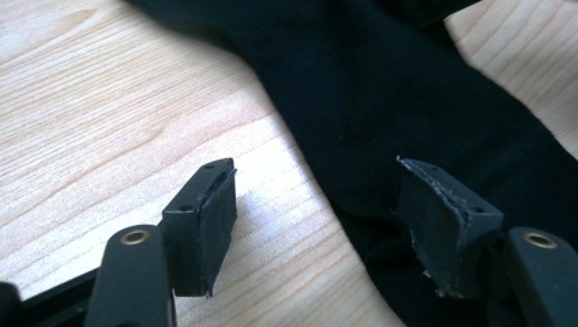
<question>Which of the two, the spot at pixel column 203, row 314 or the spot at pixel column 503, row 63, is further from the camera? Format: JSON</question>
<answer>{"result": "spot at pixel column 503, row 63"}</answer>
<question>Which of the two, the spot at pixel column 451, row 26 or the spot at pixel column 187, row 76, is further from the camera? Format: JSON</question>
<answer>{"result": "spot at pixel column 451, row 26"}</answer>
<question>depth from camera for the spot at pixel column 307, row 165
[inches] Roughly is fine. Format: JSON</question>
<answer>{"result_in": 4}</answer>
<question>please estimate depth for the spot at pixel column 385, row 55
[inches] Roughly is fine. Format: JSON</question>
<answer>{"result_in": 5}</answer>
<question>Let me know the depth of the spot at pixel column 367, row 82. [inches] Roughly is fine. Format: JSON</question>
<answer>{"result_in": 5}</answer>
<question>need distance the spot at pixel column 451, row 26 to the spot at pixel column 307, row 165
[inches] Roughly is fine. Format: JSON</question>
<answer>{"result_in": 5}</answer>
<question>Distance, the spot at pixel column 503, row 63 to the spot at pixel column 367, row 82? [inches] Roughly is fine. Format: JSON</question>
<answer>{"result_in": 3}</answer>
